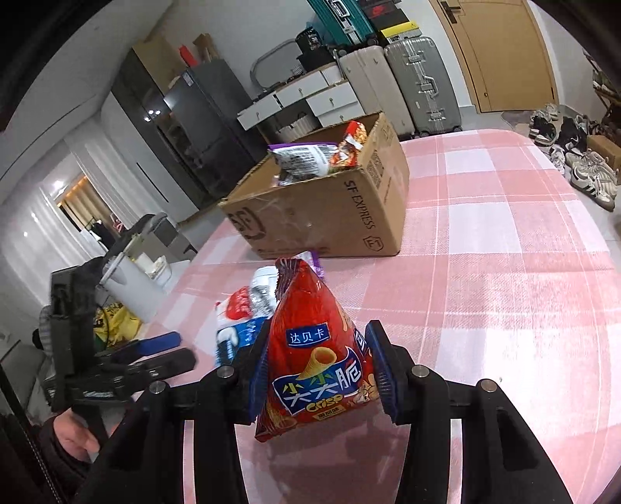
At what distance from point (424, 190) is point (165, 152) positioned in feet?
10.985

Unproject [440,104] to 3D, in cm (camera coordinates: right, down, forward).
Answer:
(97.0, -131.5, 141.2)

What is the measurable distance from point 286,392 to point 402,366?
4.8 centimetres

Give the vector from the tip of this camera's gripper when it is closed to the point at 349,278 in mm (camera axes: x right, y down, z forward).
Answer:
(32, -23, 145)

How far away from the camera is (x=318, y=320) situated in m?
0.101

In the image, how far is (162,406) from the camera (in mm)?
54

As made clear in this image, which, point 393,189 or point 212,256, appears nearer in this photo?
point 393,189

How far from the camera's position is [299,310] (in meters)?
0.104

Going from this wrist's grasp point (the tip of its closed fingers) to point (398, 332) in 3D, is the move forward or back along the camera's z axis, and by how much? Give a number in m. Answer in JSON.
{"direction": "forward", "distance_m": 0.072}

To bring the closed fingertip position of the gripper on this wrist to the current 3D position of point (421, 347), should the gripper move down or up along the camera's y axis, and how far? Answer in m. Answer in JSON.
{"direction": "down", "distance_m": 0.032}

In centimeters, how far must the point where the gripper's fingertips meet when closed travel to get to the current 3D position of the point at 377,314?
11.1

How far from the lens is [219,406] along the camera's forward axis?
2.29 inches

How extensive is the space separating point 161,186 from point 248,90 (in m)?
1.910

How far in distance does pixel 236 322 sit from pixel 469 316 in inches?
9.97

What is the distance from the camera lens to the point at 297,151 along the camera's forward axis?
0.804 feet

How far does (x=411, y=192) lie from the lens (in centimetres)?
33.2

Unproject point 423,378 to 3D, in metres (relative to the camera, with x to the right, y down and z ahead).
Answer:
(0.035, 0.039, 0.070)

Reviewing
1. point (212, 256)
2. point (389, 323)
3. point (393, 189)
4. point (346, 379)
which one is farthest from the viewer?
point (212, 256)

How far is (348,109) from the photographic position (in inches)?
69.66

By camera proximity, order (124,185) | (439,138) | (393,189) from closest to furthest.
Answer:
(393,189) → (439,138) → (124,185)

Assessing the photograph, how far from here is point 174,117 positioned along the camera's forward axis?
6.577ft

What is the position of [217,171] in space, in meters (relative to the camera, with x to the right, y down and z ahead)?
(-1.285, -1.184, 2.590)

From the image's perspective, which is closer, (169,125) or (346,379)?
(346,379)

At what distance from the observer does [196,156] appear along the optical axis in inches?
96.59

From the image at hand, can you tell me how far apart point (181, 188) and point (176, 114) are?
46.03 inches

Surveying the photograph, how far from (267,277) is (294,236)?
0.073m
